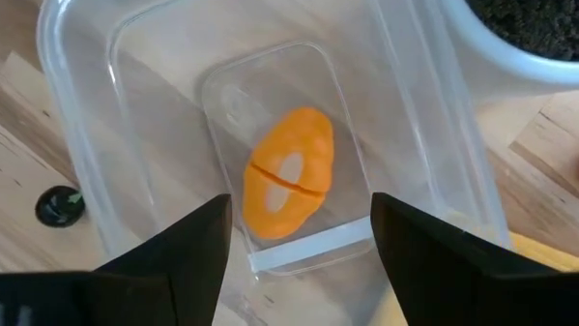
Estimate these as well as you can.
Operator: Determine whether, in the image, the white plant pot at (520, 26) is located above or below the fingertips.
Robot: above
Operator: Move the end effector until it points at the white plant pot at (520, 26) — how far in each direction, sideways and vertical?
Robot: right 7.0 centimeters / up 5.9 centimeters
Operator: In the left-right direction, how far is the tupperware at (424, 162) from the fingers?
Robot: right 7.2 centimeters
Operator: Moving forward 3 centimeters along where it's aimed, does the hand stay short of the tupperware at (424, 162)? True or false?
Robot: true
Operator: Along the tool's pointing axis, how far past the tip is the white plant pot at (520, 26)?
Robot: 1.5 centimeters
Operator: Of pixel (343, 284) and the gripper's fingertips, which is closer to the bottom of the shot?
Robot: pixel (343, 284)
